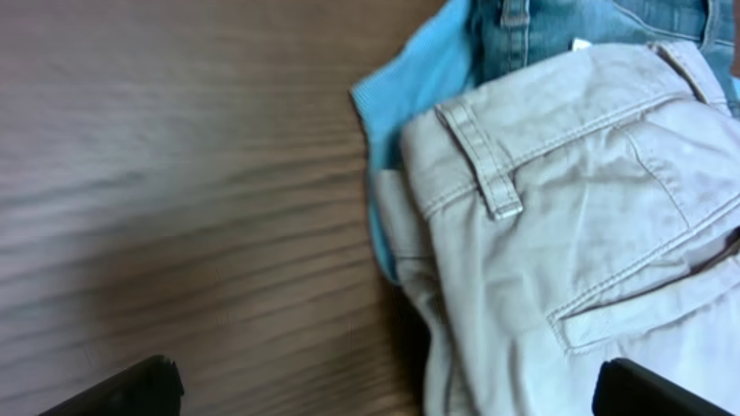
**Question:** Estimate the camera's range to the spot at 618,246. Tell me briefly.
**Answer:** About 0.167 m from the camera.

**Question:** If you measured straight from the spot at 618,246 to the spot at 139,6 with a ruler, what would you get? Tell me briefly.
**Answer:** Roughly 0.207 m.

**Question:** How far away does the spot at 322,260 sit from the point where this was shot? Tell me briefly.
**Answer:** Roughly 0.205 m.

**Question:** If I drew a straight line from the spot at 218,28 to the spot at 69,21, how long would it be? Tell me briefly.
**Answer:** Roughly 0.052 m in a straight line.

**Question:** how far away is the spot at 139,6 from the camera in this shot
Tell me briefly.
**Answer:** Approximately 0.177 m.

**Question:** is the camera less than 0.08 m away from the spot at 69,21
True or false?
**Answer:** False.

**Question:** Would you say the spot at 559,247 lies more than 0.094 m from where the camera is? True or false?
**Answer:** True.

